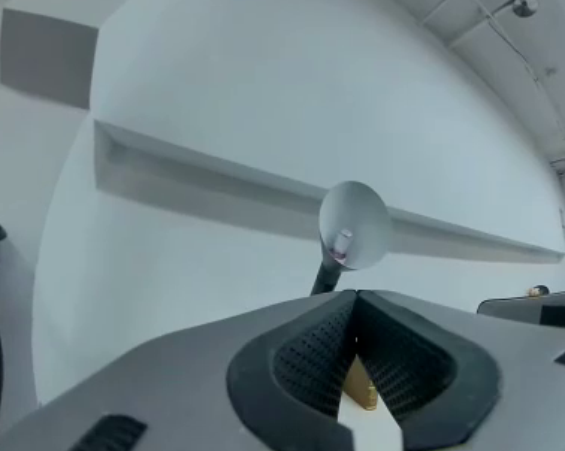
The estimated depth of the surface at [407, 126] from the camera is 33in.
The z-distance from the camera to the surface at [349, 64] is 31in.
Of the surface at [354, 202] and the surface at [443, 90], the one sitting further away is the surface at [443, 90].
Between the surface at [426, 6] and the surface at [543, 112], the nearer to the camera turns out to be the surface at [426, 6].
The direct distance between the surface at [443, 90] and the surface at [407, 126] works out to 24in.
